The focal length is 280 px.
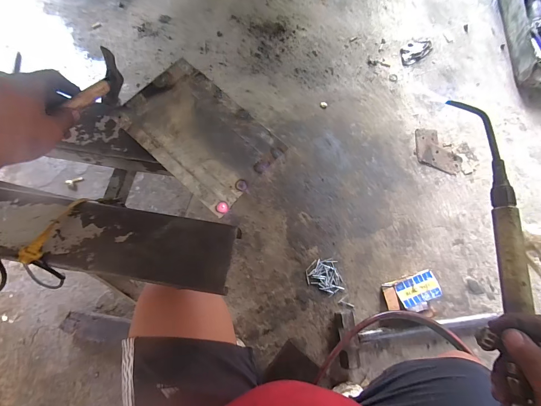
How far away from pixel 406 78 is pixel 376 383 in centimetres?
101.6

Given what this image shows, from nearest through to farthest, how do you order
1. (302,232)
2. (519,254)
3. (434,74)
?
(519,254) → (302,232) → (434,74)

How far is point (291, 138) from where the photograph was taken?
993mm

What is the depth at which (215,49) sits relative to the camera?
111.7cm

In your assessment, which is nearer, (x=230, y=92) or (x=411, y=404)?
(x=411, y=404)

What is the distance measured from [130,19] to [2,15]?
0.55 meters

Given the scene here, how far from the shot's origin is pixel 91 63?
1119 mm

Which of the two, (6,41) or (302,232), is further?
(6,41)

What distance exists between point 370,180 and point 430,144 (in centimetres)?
25.3

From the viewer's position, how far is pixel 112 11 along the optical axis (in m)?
1.19

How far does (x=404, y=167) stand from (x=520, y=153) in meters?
0.39

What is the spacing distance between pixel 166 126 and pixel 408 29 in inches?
44.61

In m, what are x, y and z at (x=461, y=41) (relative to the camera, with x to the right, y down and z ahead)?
(0.739, -0.627, 1.069)

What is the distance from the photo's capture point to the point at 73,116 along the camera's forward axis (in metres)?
0.36

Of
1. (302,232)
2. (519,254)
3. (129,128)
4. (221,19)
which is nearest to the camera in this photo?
(519,254)

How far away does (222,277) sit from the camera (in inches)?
14.99

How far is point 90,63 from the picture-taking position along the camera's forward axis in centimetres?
112.0

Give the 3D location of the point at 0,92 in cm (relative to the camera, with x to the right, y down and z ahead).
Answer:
(-27.9, -11.4, 28.5)

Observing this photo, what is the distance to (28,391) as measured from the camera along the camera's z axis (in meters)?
0.74

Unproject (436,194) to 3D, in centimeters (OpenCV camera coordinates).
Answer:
(55.5, -3.0, 92.1)

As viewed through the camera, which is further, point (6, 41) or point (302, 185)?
point (6, 41)

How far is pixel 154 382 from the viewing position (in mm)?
411

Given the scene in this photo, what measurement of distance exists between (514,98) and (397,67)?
1.385 feet
